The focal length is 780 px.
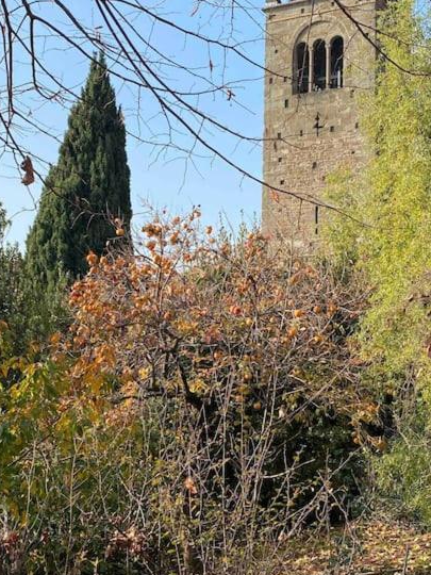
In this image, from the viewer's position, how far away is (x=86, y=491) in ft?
18.3

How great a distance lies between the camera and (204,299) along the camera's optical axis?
26.6ft

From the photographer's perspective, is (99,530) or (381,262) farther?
(381,262)

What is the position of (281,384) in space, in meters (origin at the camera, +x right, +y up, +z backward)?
(0.55, -0.81, -6.52)

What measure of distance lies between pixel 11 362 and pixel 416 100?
490 cm

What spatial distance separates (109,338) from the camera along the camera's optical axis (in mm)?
7207

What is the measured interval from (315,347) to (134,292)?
186 cm

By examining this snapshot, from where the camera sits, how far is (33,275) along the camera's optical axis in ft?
41.0

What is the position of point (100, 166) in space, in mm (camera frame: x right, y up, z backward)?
(-1851, 1945, -12570)

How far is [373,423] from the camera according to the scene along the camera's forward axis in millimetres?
7995

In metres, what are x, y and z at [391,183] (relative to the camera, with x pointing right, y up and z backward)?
(1.75, 1.03, -7.78)

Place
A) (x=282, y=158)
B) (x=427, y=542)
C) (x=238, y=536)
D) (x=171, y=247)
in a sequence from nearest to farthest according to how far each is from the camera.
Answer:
1. (x=238, y=536)
2. (x=427, y=542)
3. (x=171, y=247)
4. (x=282, y=158)

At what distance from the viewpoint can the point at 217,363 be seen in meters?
6.99

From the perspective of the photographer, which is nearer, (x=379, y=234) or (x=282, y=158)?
(x=379, y=234)

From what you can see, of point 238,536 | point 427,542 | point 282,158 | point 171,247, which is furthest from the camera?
point 282,158

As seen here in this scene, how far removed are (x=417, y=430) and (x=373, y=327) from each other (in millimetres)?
1107

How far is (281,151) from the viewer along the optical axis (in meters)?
21.2

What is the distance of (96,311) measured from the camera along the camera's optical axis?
7.37 metres

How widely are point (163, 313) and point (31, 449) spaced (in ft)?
9.56

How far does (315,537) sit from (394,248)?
3.09 meters

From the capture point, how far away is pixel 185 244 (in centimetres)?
858

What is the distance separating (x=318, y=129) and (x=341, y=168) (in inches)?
349

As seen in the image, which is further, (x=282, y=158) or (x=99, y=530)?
(x=282, y=158)
